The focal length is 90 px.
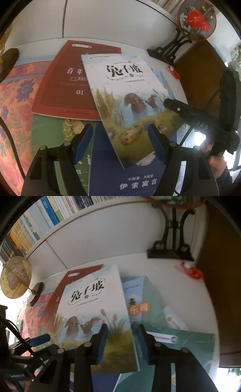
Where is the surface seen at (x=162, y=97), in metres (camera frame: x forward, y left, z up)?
(0.175, -0.089, 0.007)

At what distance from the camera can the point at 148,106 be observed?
154 millimetres

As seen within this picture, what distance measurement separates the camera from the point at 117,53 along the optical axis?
0.221 m

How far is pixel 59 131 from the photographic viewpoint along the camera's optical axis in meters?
0.111

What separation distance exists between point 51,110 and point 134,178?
0.164m

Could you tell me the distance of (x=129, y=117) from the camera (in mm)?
135

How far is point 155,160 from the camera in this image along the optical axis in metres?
0.125

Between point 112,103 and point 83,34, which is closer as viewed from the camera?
point 112,103

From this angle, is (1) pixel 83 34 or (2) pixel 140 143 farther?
(1) pixel 83 34

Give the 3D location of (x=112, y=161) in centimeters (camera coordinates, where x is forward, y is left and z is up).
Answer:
(11.3, 1.0, -8.8)

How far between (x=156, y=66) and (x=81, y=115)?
29.8cm

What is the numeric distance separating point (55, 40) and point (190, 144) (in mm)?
557

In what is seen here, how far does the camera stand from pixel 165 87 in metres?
0.229

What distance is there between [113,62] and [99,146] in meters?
0.164

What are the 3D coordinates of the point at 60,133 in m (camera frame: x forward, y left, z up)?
(0.112, 0.087, -0.048)

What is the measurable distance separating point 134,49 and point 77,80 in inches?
9.61

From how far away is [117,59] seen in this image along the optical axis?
0.650 feet

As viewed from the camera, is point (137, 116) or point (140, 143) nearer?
point (140, 143)

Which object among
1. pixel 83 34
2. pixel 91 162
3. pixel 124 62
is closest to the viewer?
pixel 91 162

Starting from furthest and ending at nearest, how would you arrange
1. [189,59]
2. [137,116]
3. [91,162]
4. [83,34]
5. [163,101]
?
[189,59] → [83,34] → [163,101] → [137,116] → [91,162]

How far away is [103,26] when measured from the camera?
0.210m

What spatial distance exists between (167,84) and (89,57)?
21.6 centimetres

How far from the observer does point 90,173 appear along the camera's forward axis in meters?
0.099
